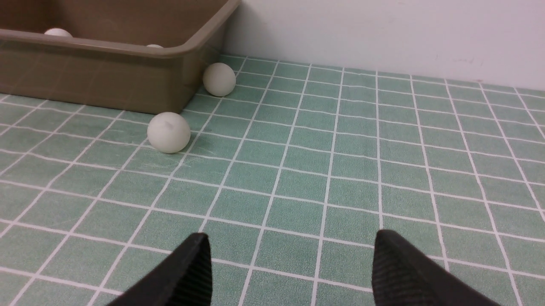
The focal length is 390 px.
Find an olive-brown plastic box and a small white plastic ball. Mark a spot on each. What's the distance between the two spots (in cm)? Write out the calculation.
Olive-brown plastic box: at (97, 69), depth: about 38.7 cm
Small white plastic ball: at (169, 131), depth: about 35.6 cm
Offset across the image: about 10.2 cm
Depth offset = 38.7 - 35.6 = 3.1 cm
Distance = sqrt(offset across the image^2 + depth offset^2) = sqrt(10.2^2 + 3.1^2) = 10.7 cm
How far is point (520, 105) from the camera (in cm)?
49.0
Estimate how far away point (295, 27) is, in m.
0.539
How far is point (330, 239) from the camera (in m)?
0.298
